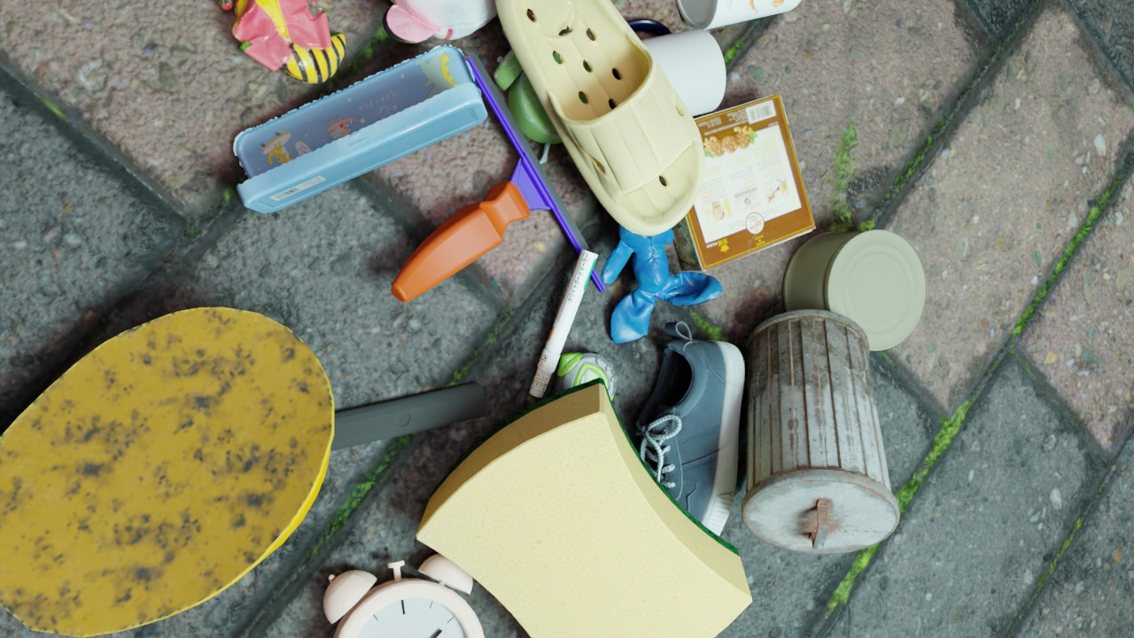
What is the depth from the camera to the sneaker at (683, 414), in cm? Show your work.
Edges: (726, 341), (713, 533)
Physical size across the view ≈ 18.7 cm
Size in pixels = √((726 − 713)² + (533 − 341)²) = 192 px
Focal length ≈ 810 px
Distance = focal length × physical size ÷ size in pixels = 810 × 18.7 ÷ 192 = 78.9 cm
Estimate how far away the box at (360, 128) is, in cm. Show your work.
Edges: (237, 186), (476, 84)
Physical size across the view ≈ 21.1 cm
Size in pixels = √((476 − 237)² + (186 − 84)²) = 260 px
Distance = focal length × physical size ÷ size in pixels = 810 × 21.1 ÷ 260 = 65.7 cm
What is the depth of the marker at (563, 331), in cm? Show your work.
Edges: (589, 250), (534, 398)
Physical size across the view ≈ 14.9 cm
Size in pixels = √((589 − 534)² + (398 − 250)²) = 158 px
Distance = focal length × physical size ÷ size in pixels = 810 × 14.9 ÷ 158 = 76.4 cm
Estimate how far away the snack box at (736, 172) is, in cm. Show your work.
Edges: (712, 112), (749, 255)
Physical size across the view ≈ 14.9 cm
Size in pixels = √((749 − 712)² + (255 − 112)²) = 148 px
Distance = focal length × physical size ÷ size in pixels = 810 × 14.9 ÷ 148 = 81.5 cm
